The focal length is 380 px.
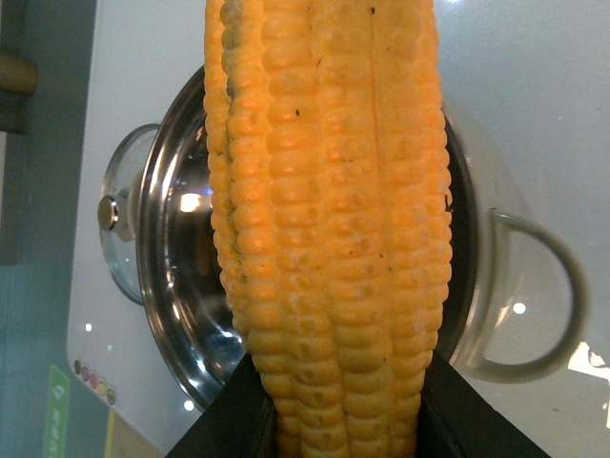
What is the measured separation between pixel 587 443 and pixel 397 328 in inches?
10.42

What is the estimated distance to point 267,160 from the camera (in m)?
0.064

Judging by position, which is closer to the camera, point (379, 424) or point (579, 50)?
point (379, 424)

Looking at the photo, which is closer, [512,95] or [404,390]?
[404,390]

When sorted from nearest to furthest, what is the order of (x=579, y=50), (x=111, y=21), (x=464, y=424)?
(x=464, y=424) < (x=579, y=50) < (x=111, y=21)

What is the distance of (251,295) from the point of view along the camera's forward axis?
6.7 cm

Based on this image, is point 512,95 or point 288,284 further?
point 512,95

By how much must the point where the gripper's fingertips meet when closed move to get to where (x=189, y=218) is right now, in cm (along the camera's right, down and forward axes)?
(-9.6, -3.3, 18.6)

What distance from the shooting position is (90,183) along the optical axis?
591mm

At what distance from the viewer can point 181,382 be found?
0.268 metres

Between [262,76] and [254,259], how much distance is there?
0.031 metres

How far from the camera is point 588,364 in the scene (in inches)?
9.31

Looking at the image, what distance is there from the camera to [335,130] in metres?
0.062

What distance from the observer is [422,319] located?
6.8cm

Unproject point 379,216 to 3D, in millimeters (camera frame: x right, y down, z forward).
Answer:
(13, -3, 64)

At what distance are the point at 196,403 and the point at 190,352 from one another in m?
0.037

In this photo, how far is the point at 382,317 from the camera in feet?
0.212

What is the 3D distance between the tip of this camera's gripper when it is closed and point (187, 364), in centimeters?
21.0

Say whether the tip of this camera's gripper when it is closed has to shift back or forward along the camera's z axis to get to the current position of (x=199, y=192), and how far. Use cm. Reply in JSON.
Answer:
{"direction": "forward", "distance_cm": 18.2}

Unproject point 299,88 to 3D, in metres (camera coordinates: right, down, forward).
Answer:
(-0.001, -0.024, 0.062)

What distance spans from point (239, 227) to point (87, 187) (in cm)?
63.0

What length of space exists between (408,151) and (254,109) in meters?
0.027

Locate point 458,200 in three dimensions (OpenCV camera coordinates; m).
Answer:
(0.063, -0.013, 0.155)

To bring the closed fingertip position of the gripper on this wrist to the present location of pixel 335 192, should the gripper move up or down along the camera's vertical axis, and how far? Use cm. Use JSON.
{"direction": "up", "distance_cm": 2.9}

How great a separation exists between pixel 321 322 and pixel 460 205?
113mm

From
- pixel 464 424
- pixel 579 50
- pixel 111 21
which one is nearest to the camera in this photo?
pixel 464 424

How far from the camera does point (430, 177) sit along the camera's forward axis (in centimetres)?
6.8
